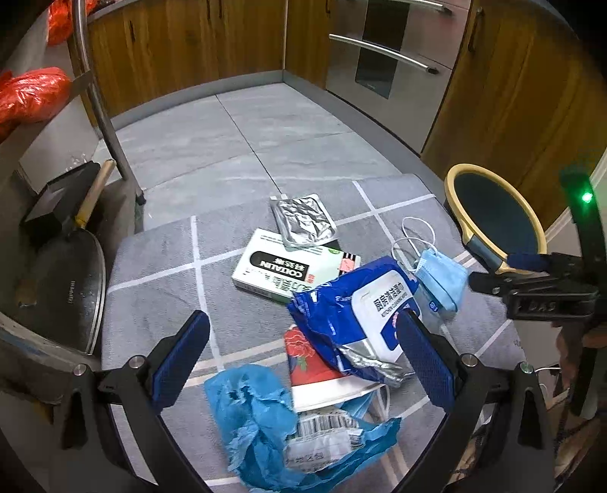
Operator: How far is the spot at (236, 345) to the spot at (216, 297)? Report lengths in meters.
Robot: They're about 0.058 m apart.
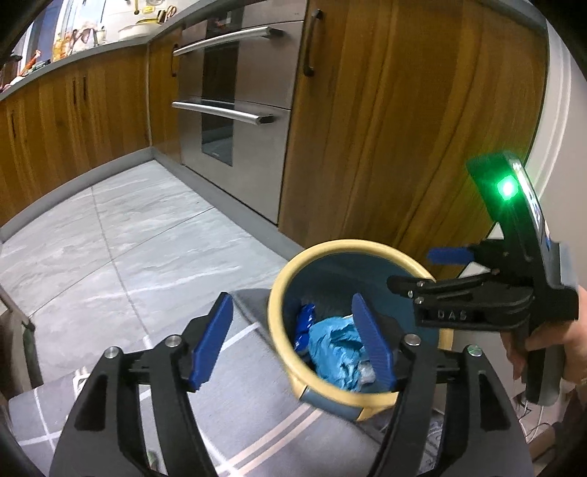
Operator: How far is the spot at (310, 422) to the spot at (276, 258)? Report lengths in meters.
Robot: They're about 0.536 m apart.
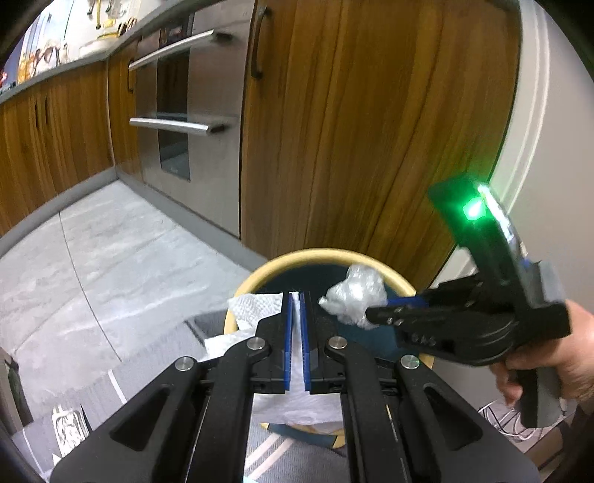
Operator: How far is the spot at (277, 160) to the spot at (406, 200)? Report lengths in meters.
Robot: They're about 0.240 m apart.
